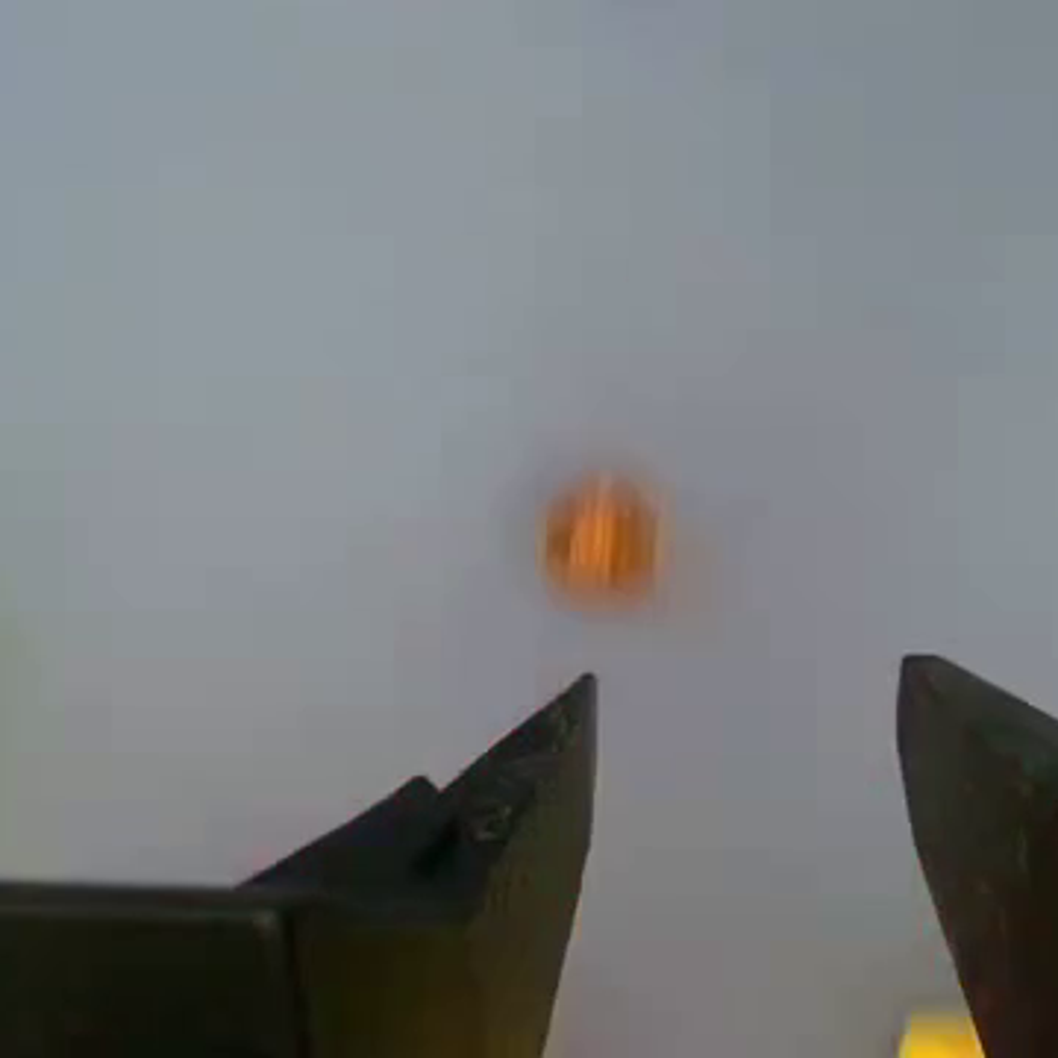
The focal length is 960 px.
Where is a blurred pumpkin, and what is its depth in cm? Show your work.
Pixel: (603, 536)
Opposite edges: (602, 471), (602, 606)
Span in pixels = 606 - 471 = 135 px
True span ~ 2.7 cm
Distance = focal length * true span / span in pixels = 960 * 2.7 / 135 = 19.2 cm
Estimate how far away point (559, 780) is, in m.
0.083
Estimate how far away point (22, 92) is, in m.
0.182
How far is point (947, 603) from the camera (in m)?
0.196
